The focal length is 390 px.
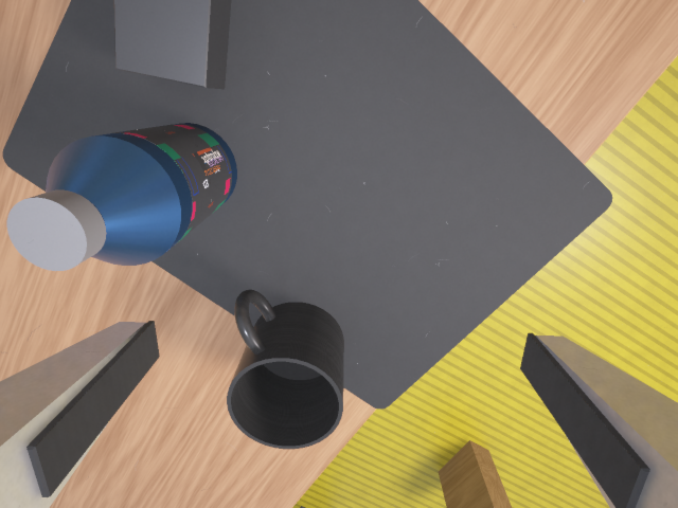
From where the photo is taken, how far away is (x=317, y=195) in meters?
0.296

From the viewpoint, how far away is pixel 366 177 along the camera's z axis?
11.41 inches

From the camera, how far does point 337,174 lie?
11.39 inches

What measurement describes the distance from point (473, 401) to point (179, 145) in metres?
1.365

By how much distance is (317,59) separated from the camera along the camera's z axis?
261 millimetres

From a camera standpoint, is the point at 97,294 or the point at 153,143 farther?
the point at 97,294

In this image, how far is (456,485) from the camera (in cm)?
133.7

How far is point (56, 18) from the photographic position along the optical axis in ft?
0.840

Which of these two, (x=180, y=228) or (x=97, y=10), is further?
(x=97, y=10)

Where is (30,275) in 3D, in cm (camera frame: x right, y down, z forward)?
(-26.2, 1.8, 32.8)

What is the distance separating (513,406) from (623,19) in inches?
52.98

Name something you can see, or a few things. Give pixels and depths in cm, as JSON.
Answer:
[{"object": "mug", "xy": [287, 388], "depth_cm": 34.4}, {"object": "box", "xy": [174, 39], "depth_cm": 22.2}, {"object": "bottle", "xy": [124, 196], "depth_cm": 17.0}]

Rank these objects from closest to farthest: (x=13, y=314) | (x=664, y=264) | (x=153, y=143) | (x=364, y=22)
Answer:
(x=153, y=143) < (x=364, y=22) < (x=13, y=314) < (x=664, y=264)

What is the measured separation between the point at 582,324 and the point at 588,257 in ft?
0.746

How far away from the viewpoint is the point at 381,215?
0.986ft

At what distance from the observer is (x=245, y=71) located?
0.265 meters

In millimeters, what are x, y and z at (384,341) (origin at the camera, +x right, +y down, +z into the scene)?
(40, 78, 344)

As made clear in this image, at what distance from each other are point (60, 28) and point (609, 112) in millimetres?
378
